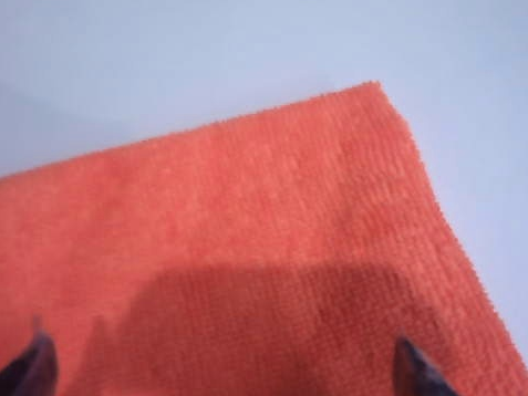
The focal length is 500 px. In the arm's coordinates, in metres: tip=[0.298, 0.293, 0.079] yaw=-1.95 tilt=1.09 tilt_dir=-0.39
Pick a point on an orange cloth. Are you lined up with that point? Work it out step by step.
Orange cloth: pixel (230, 272)
Going straight down, the gripper lands at: (231, 368)
Gap right in the image ≈ -0.002 m
Gap up in the image ≈ 0.024 m
Image right, in the arm's axes = (cos(yaw), sin(yaw)) = (cos(-1.95), sin(-1.95)) = (-0.370, -0.929)
Image up, in the arm's axes = (-sin(yaw), cos(yaw)) = (0.929, -0.370)
Move = gap right × image right + gap up × image up = -0.002 × (-0.370, -0.929) + 0.024 × (0.929, -0.370) = (0.023, -0.007) m
Goal = tip + move = (0.298, 0.293) + (0.023, -0.007) = (0.321, 0.286) m
Length of the move = √(0.023² + (-0.007)²) = 0.024 m
Lined up (within 0.02 m)? 0.024 ≥ 0.02, so no
